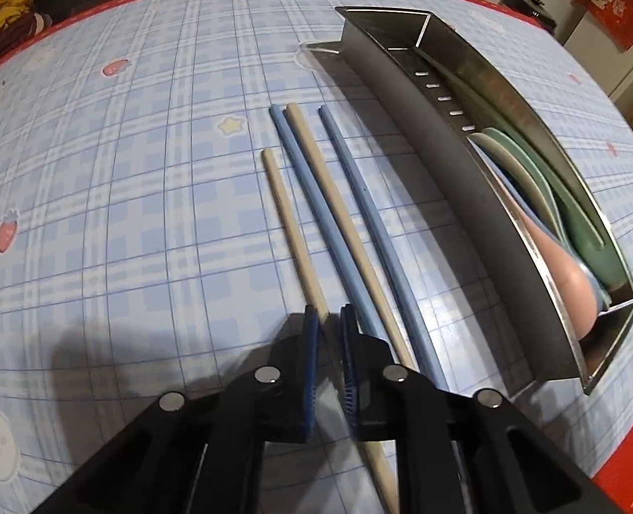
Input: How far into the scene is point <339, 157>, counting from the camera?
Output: 16.4 cm.
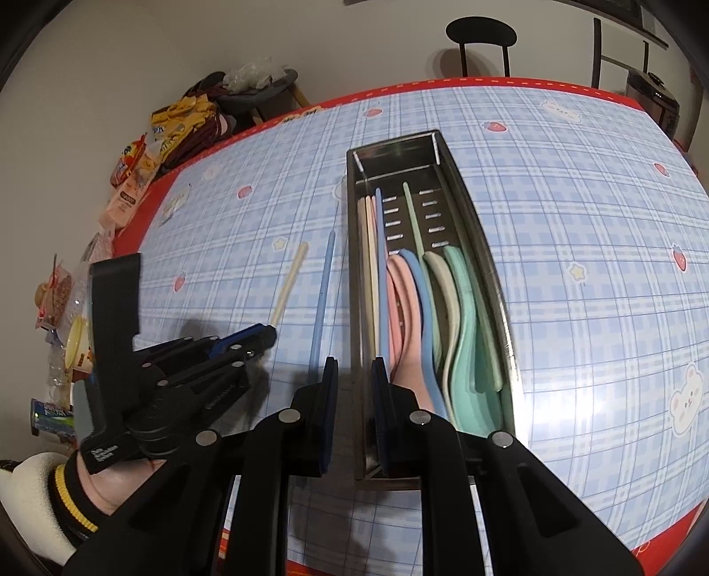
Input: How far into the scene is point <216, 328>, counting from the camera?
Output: 26.5 cm.
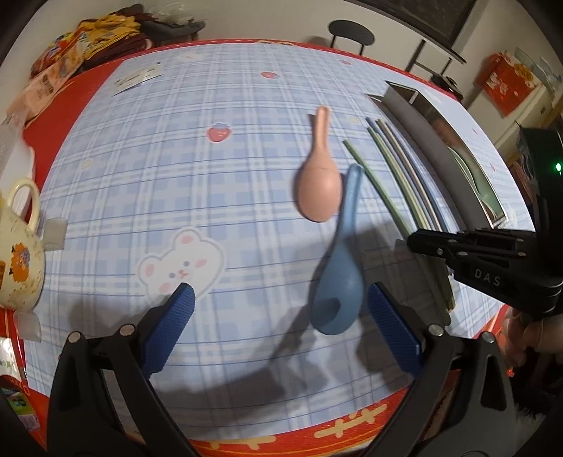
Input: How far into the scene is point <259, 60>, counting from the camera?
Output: 29.8 cm.
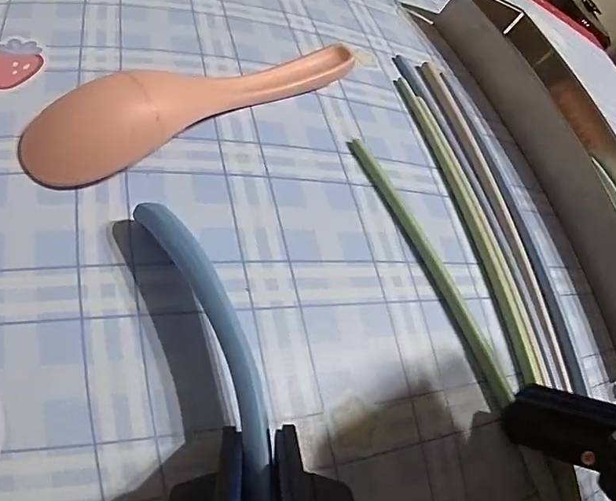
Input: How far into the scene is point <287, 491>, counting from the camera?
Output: 8.5 cm.
